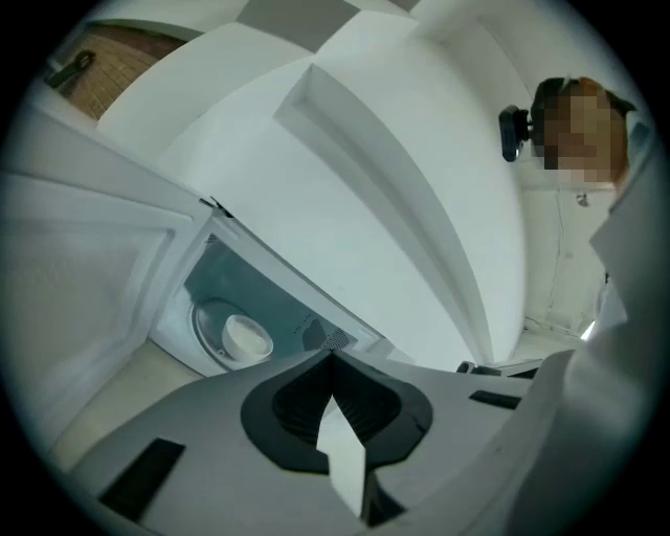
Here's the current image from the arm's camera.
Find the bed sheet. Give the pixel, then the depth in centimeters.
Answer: I don't see any bed sheet in this image.
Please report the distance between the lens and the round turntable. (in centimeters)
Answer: about 25.7 centimeters
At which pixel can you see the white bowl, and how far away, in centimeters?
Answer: (243, 338), 23.0 centimeters
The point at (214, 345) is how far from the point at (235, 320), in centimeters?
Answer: about 5.7 centimeters
